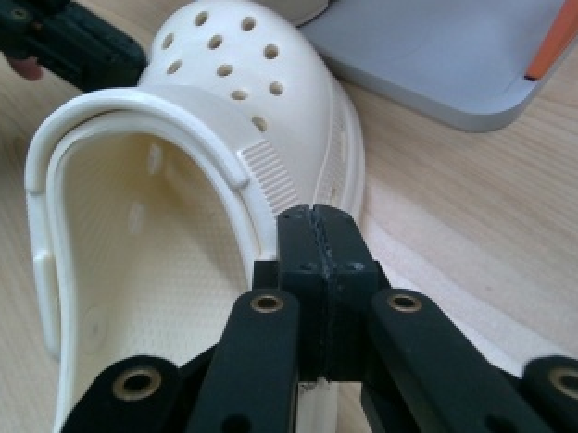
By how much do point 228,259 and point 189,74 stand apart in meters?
0.08

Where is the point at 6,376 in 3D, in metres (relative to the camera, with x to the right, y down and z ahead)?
(-0.142, 0.081, 0.197)

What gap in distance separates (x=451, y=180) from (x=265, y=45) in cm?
10.4

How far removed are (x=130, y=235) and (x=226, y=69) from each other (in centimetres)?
8.1

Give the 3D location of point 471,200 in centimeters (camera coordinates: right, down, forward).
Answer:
(8.2, -0.7, 18.3)

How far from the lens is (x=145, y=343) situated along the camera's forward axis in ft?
0.58

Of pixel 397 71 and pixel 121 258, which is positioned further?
pixel 397 71

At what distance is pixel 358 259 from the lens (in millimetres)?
83

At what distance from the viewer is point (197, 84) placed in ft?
0.54

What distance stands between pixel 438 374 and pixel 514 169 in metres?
0.16

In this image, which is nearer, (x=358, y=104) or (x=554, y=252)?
(x=554, y=252)

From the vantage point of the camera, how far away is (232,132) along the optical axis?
111mm

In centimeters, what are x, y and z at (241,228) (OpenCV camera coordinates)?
(-1.3, 0.3, 11.0)

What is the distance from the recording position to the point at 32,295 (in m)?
0.22

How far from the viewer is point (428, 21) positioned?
22.6 cm

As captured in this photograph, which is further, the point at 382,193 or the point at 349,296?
the point at 382,193

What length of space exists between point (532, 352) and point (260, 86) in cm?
14.6

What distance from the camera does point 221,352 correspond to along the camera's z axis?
59 mm

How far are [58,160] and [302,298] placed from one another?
86 millimetres

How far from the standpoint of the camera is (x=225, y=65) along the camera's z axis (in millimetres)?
169

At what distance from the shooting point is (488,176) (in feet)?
0.61

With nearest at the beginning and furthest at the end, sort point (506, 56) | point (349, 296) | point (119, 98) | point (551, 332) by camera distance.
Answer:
point (349, 296), point (119, 98), point (551, 332), point (506, 56)

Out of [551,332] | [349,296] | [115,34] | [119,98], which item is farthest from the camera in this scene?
[115,34]
